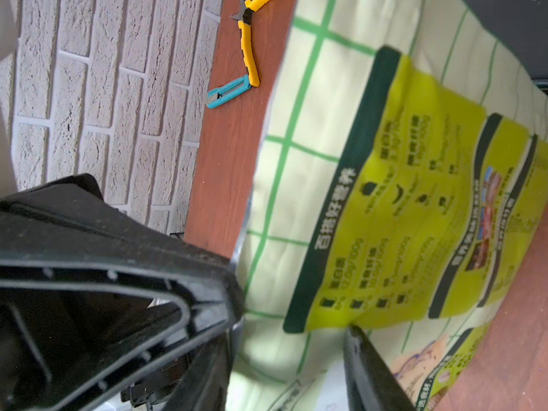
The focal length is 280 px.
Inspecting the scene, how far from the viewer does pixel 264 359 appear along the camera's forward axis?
0.082 meters

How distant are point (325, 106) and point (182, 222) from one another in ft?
2.298

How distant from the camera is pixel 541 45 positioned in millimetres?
151

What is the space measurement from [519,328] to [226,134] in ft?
1.533

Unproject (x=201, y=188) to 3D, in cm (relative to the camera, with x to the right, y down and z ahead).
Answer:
(-14.9, -3.5, 60.3)

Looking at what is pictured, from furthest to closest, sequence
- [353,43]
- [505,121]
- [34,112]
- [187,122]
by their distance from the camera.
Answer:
[187,122] → [34,112] → [505,121] → [353,43]

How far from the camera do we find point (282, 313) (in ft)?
0.254

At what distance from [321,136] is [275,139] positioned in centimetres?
1.1

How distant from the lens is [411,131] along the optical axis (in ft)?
0.240

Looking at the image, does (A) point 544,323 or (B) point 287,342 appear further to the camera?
(A) point 544,323

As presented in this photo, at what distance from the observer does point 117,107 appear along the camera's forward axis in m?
0.568

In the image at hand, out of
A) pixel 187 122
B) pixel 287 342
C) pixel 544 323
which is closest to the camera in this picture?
pixel 287 342

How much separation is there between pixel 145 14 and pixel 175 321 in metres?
0.636

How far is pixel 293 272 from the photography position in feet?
0.243

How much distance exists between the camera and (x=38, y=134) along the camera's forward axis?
515mm

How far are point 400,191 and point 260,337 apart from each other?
5.3 centimetres

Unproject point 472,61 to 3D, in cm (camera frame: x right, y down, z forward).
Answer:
(6.1, -4.1, 8.1)

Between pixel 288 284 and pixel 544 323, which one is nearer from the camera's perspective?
pixel 288 284

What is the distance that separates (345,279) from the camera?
0.081 meters

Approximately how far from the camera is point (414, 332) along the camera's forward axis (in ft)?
0.383

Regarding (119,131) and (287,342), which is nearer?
(287,342)

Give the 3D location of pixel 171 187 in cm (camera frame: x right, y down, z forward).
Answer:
(-23.6, -4.2, 67.7)
